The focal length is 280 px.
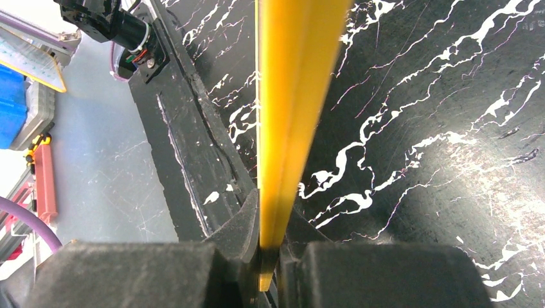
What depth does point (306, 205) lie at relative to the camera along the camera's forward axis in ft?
1.007

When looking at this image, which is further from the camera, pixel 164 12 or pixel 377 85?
pixel 164 12

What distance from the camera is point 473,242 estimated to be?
0.222m

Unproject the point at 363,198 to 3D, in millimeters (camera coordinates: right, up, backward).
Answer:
(89, -41, -275)

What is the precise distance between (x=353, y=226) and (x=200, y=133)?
260 millimetres

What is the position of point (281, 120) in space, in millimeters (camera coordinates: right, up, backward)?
(2, 7, -52)

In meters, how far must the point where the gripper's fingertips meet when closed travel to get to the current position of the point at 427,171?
0.173

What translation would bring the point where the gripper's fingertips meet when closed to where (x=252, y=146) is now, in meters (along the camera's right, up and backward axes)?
(-0.024, 0.032, -0.215)

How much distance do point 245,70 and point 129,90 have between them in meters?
0.295

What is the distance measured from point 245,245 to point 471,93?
259mm

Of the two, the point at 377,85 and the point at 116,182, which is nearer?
the point at 377,85

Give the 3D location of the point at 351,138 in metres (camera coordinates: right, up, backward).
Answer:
(0.082, 0.020, -0.293)

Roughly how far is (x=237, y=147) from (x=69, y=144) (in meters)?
0.525

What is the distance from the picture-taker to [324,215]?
0.961 feet

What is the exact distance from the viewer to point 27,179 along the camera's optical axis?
72.3 cm

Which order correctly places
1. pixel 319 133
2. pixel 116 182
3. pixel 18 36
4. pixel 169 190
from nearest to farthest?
pixel 319 133
pixel 169 190
pixel 116 182
pixel 18 36

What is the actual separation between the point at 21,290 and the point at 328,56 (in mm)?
944

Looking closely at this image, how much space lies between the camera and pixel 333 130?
30.5 centimetres

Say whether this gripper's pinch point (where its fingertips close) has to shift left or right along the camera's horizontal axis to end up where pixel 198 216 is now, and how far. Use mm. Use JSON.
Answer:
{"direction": "left", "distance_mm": 103}

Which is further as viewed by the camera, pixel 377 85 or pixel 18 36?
pixel 18 36

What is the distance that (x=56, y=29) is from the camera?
2.442 feet

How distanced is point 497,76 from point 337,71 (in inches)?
5.78

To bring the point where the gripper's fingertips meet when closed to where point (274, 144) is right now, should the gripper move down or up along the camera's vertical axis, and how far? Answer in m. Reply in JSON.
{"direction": "up", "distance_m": 0.022}

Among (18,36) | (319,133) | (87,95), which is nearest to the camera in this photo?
(319,133)

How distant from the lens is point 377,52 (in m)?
0.295

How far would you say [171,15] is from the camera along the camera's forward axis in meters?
0.525

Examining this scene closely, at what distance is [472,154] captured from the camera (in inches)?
9.19
